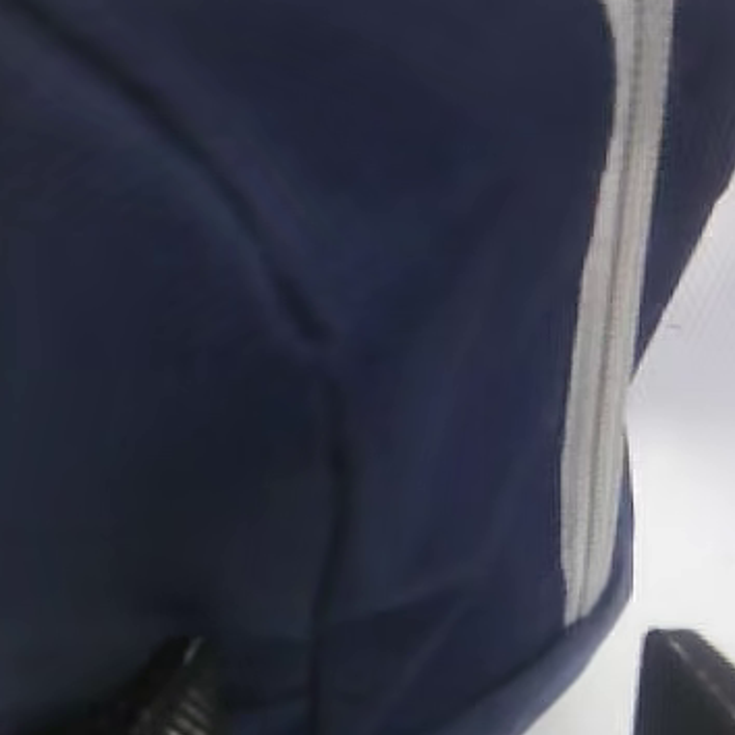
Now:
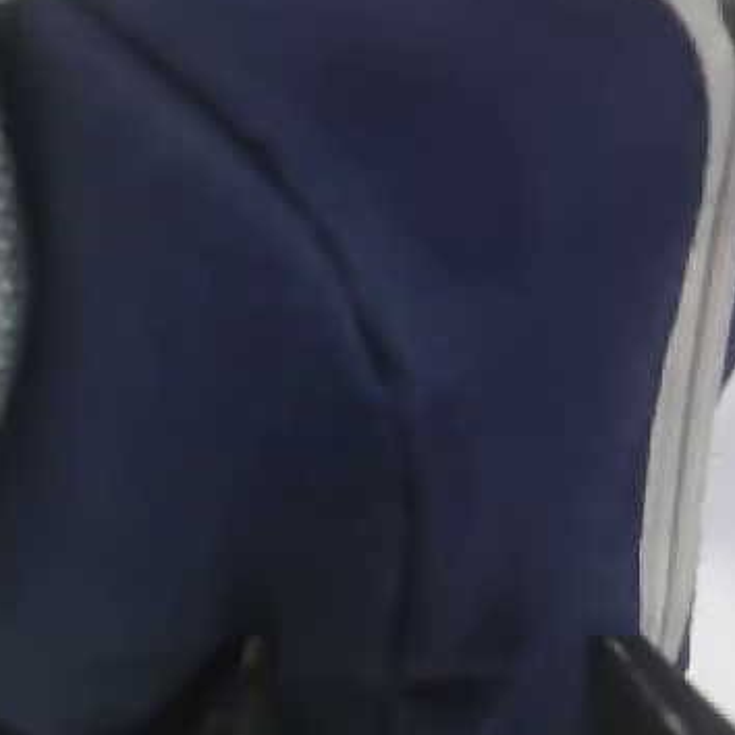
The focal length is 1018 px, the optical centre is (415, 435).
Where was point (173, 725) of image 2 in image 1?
on the gripper
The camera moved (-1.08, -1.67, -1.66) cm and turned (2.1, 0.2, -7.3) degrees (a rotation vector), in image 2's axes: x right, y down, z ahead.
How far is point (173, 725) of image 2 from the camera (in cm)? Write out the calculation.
Match in image 1: it moves with the camera, so can't triangulate
Depth by eye ~ 9.3 cm
